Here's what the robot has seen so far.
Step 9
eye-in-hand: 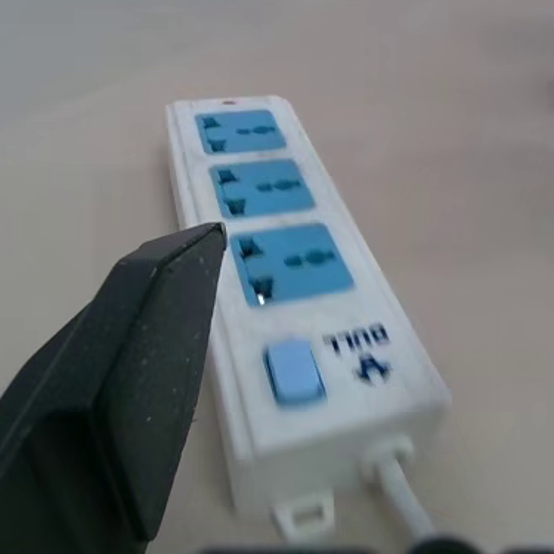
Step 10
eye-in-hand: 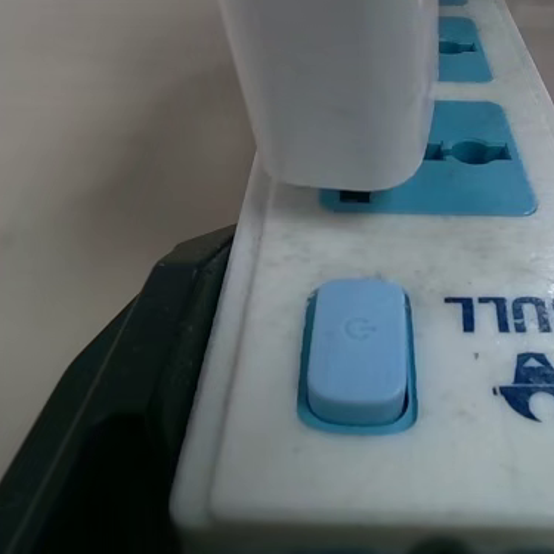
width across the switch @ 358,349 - 0.011 metres
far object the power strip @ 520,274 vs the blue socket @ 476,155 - the blue socket
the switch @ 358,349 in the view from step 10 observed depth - 0.065 metres
